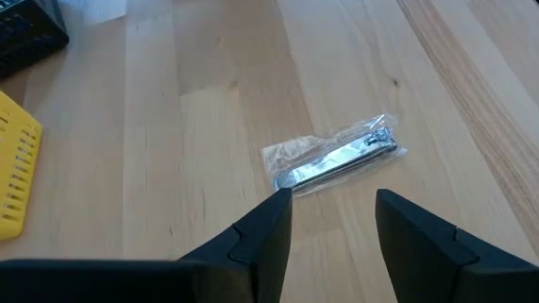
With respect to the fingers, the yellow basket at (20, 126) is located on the left.
